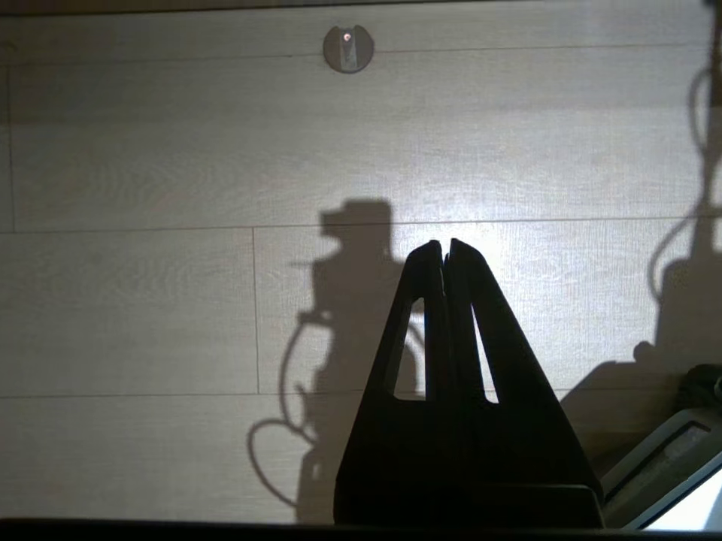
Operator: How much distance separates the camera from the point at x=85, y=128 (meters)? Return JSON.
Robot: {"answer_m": 0.608}
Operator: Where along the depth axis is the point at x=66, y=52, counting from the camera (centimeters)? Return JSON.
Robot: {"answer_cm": 60.7}
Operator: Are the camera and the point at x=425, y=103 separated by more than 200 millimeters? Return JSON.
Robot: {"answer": true}
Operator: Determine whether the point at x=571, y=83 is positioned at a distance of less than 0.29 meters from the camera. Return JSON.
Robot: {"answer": false}
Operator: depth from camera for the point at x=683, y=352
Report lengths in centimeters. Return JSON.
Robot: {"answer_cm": 53.8}
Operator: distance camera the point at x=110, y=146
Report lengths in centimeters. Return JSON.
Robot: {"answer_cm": 60.5}
